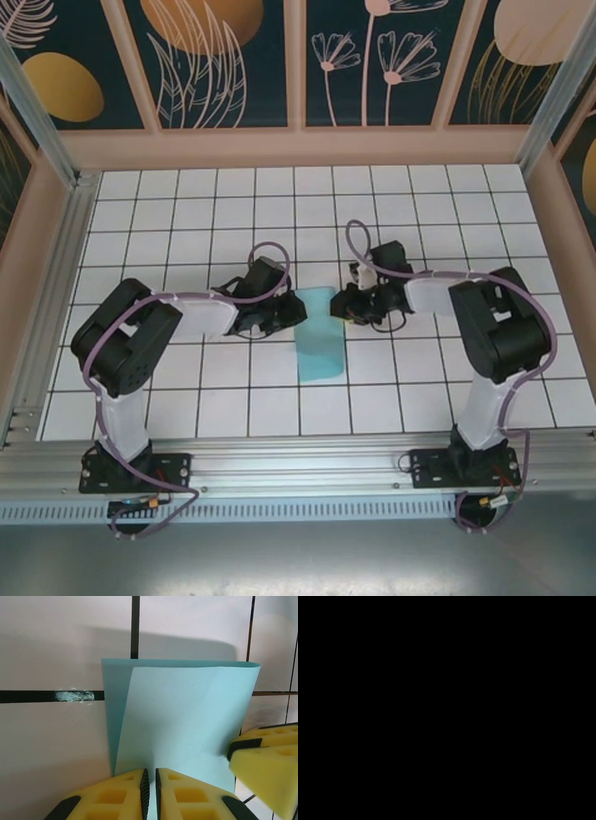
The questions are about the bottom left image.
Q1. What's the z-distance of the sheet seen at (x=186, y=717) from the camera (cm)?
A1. 10.2 cm

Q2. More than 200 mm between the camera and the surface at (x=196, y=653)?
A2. no

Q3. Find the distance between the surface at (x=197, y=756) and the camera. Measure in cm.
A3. 11.6 cm

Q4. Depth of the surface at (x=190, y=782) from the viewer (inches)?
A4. 2.9 in

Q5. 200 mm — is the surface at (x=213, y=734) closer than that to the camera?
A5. yes

